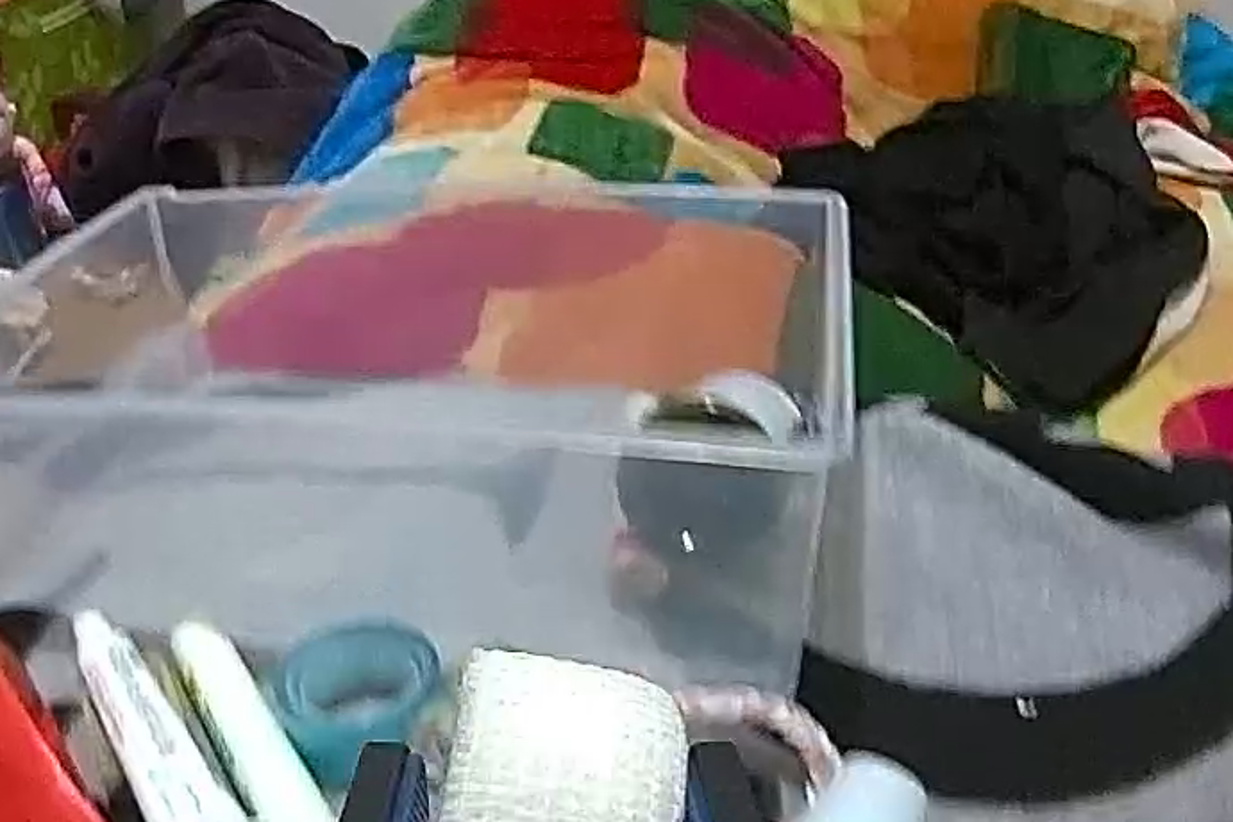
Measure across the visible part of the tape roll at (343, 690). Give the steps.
Actual size ≈ 3.9 cm
Edge pixels: (288, 740), (423, 637)
Apparent size = sqrt((423 - 288)^2 + (740 - 637)^2) = 170 px
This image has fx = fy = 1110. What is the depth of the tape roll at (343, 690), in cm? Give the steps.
Distance = focal length * actual size / apparent size = 1110 * 3.9 / 170 = 25.5 cm
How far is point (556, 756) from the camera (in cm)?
10.8
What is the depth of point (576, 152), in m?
0.77
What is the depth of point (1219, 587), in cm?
26.3
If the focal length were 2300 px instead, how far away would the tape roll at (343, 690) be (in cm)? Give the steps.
Distance = focal length * actual size / apparent size = 2300 * 3.9 / 170 = 52.8 cm
